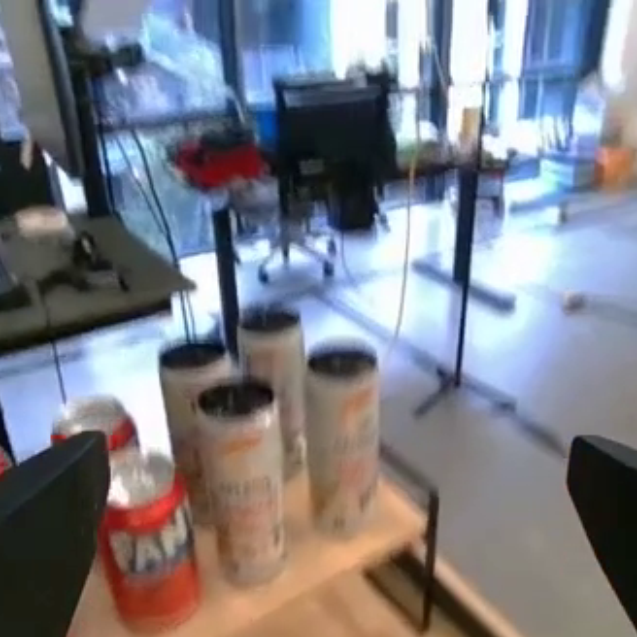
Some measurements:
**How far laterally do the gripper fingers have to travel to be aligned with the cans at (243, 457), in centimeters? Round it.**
5 left

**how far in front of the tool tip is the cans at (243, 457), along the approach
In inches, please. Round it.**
11

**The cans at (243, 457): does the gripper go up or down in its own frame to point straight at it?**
down

